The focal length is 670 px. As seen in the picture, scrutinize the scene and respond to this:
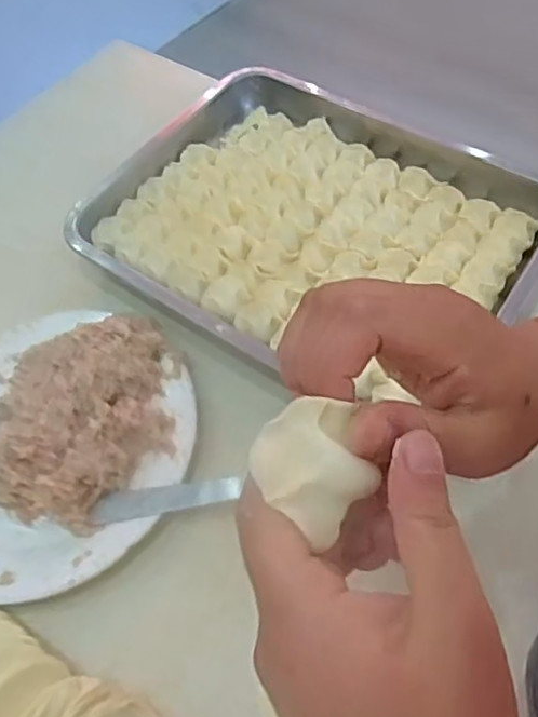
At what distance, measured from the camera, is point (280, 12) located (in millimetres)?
2081

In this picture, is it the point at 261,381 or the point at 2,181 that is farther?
the point at 2,181

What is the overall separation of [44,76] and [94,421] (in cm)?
153.5

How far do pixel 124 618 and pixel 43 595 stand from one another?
0.056 metres

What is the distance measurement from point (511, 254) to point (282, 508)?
43.9cm

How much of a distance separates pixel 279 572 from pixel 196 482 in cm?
31.3

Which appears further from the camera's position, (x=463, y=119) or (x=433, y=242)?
(x=463, y=119)

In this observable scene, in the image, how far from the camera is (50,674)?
0.463 m

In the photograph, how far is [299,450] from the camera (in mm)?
226

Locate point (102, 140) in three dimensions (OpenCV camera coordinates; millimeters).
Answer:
(-188, -248, 750)

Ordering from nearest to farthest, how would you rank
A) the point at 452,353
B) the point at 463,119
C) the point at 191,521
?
the point at 452,353 → the point at 191,521 → the point at 463,119

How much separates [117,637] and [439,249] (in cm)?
38.0

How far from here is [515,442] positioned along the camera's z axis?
250 mm

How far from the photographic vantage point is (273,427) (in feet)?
0.761

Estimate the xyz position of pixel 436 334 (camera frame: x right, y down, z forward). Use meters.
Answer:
(0.059, -0.009, 0.230)

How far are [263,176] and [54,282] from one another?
0.224 meters

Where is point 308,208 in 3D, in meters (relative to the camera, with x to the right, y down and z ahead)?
(0.038, -0.142, 0.617)

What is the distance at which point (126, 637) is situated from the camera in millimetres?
499

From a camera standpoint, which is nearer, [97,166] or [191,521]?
[191,521]

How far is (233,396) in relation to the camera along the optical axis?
1.889 feet

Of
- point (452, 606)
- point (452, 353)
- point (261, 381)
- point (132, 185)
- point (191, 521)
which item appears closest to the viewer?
point (452, 606)

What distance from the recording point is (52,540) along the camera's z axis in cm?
52.8

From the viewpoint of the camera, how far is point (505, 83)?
159.8 cm
